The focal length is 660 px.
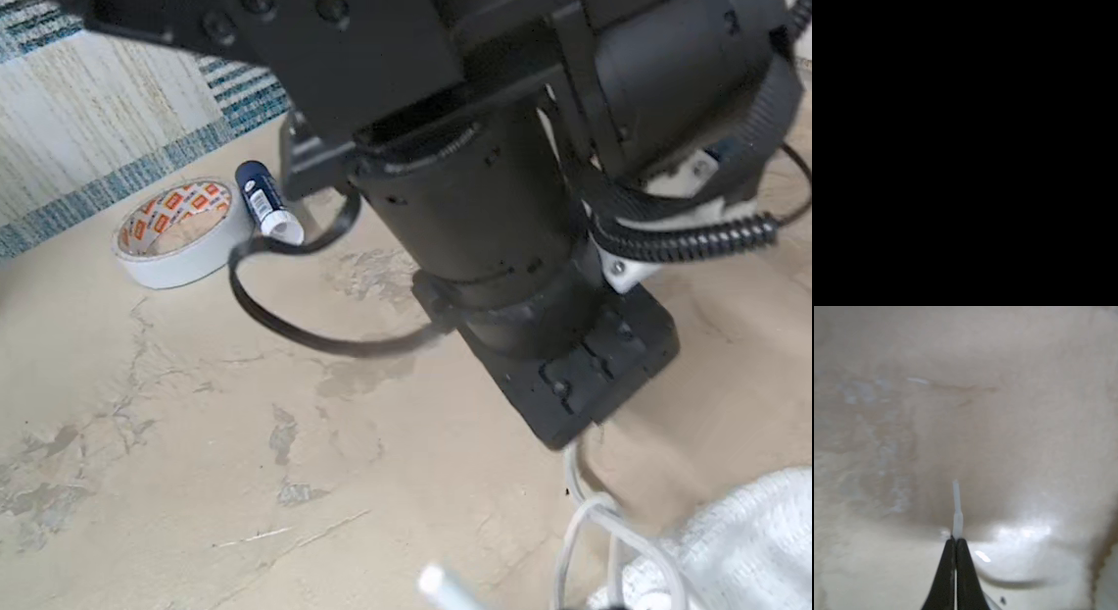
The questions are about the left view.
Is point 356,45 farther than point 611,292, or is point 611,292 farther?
point 611,292

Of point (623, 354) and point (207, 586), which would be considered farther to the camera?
point (207, 586)

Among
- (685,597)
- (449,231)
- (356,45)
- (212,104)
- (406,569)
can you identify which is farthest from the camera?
(212,104)

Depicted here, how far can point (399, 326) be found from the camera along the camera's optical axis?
1.425ft

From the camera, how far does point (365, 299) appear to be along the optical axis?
46.1 centimetres

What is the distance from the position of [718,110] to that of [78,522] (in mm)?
387

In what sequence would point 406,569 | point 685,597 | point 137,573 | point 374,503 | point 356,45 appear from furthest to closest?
point 137,573 → point 374,503 → point 406,569 → point 685,597 → point 356,45

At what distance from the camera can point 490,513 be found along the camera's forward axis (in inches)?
12.89

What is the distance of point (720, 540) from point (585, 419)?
0.237 feet

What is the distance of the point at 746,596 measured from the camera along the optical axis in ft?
0.770

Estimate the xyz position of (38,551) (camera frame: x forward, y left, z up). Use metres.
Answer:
(0.412, 0.178, -0.118)

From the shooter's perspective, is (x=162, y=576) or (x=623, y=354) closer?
(x=623, y=354)

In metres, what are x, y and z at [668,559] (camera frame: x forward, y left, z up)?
(0.235, -0.098, -0.090)

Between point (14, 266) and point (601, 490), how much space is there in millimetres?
501

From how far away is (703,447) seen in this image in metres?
0.305

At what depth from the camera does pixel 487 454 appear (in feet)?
1.144

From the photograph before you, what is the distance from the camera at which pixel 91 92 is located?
664 mm

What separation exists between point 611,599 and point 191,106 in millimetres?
604

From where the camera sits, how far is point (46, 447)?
1.525ft

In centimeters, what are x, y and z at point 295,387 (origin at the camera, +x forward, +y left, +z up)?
(42.7, 5.8, -4.4)

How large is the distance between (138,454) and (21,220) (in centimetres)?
34.6

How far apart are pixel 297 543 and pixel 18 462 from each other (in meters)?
0.195

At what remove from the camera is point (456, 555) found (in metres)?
0.320
